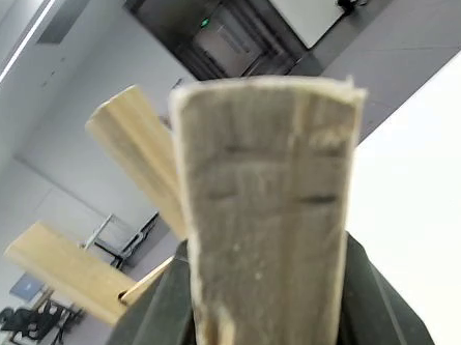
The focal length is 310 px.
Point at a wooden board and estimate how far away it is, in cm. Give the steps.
Position in the image: (265, 144)
Edges: (190, 258), (343, 258)
Apparent size = 343 - 190 = 153 px
Real size ≈ 2.8 cm
Distance = focal length · real size / apparent size = 310 · 2.8 / 153 = 5.7 cm
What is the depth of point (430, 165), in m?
0.306
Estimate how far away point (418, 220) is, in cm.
27.3
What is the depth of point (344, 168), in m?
0.056
